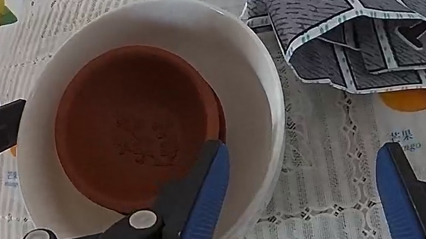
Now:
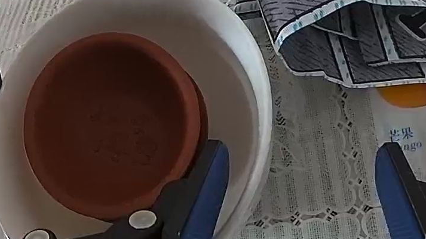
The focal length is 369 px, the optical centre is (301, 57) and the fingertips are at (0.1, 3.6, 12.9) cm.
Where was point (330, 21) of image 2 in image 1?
[334, 33]
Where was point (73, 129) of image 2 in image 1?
[101, 135]
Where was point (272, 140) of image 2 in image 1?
[283, 142]
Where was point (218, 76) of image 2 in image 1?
[234, 84]
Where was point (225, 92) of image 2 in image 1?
[241, 99]
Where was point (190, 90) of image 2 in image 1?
[209, 97]
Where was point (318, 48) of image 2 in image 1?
[324, 58]
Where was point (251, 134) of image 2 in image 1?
[264, 138]
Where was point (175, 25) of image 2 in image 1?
[194, 38]
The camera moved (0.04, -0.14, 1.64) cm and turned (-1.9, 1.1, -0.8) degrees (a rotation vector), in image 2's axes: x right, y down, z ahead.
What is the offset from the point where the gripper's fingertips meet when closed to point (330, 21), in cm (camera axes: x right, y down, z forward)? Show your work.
Match in image 1: (334, 33)
Lens distortion: small
Corrected for the turn = (334, 33) rotated by (1.9, -1.1, 0.8) degrees = (327, 21)
Disparity in x = 327 − 330 = -3 px, too small to triangulate
Estimated depth ≈ 16.4 cm
Right of the camera = (x − centre x) × depth / focal length = (330 − 301) × 16.4 / 369 = 1.3 cm
Down from the camera = (y − centre y) × depth / focal length = (21 − 57) × 16.4 / 369 = -1.6 cm
Offset = (right, down, depth) − fingertips = (1.3, -1.6, 16.4) − (0.1, 3.6, 12.9) = (1.2, -5.2, 3.5) cm
If I closed now, would that point be between the fingertips? no
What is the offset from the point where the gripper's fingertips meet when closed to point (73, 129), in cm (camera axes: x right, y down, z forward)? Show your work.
Match in image 1: (101, 135)
Lens distortion: too large to triangulate
Estimated depth ≈ 12.5 cm
Right of the camera ≈ -9.1 cm
Down from the camera ≈ 2.9 cm
Offset = (right, down, depth) − fingertips = (-9.1, 2.9, 12.5) − (0.1, 3.6, 12.9) = (-9.2, -0.7, -0.4) cm
If I closed now, would that point be between the fingertips? no
